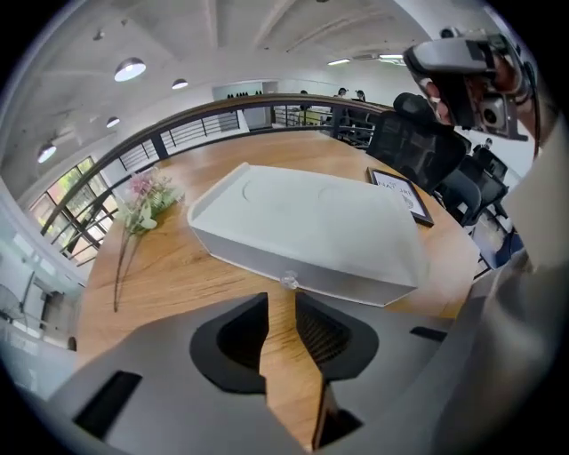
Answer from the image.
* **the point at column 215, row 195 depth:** 0.151 m
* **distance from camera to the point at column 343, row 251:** 0.104 m
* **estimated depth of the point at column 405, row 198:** 0.251 m
